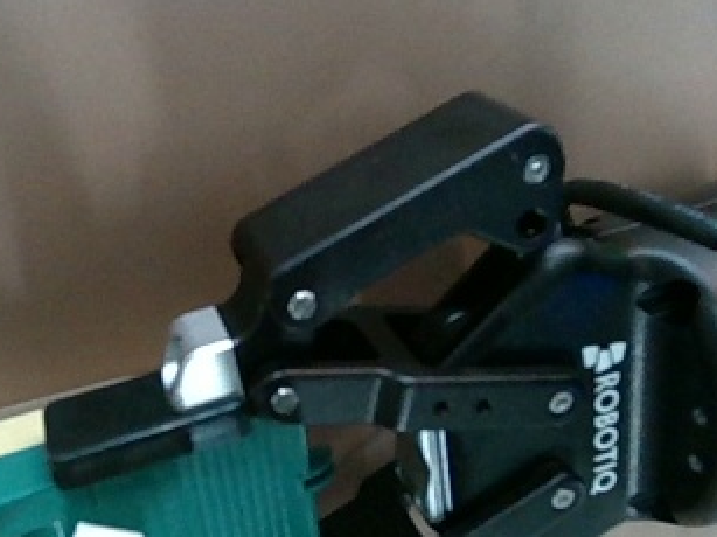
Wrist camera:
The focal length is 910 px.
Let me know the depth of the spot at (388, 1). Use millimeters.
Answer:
about 197 millimeters
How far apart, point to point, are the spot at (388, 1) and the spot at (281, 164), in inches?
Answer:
about 1.6 inches
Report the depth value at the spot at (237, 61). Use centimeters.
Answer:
about 18.6 centimeters
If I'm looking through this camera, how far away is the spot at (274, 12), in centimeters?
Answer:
about 18.7 centimeters
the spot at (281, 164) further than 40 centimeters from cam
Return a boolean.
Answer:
false
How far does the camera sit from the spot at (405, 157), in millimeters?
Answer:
about 171 millimeters
